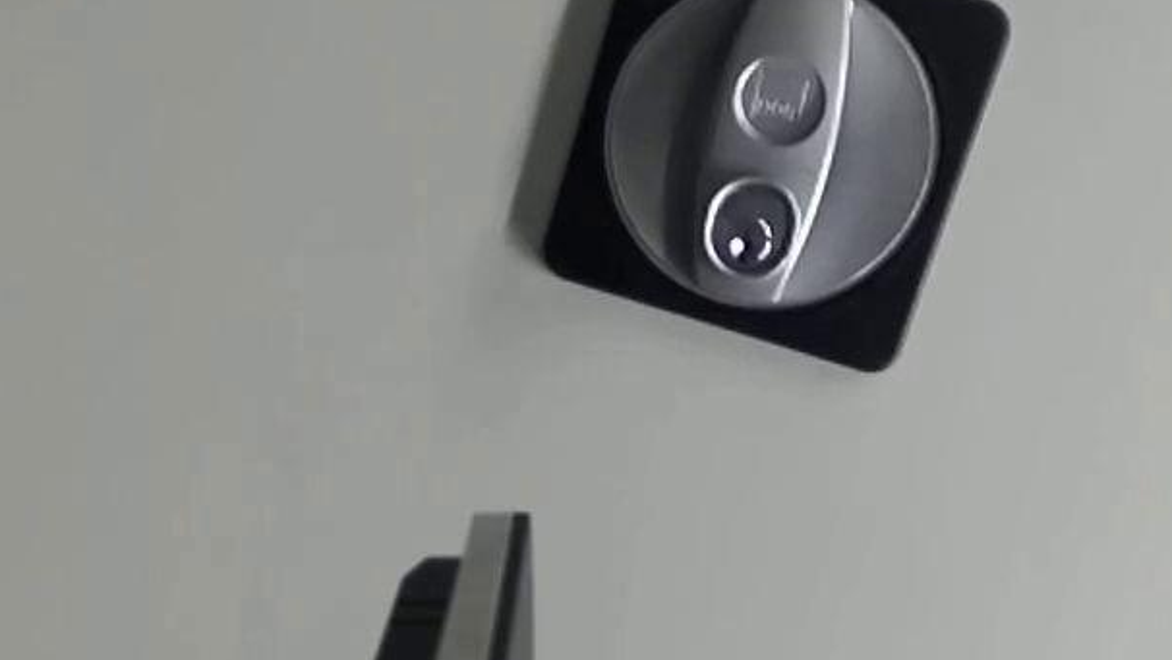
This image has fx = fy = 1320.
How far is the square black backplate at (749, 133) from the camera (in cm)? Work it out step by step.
Actual size ≈ 8.5 cm
Edge pixels: (589, 87), (951, 192)
Size in the image = √((951 - 589)² + (192 - 87)²) = 377 px
Distance = focal length · actual size / size in the image = 1320 · 8.5 / 377 = 29.8 cm
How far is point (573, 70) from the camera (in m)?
0.31
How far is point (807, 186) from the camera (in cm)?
29.0
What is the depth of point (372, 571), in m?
0.33
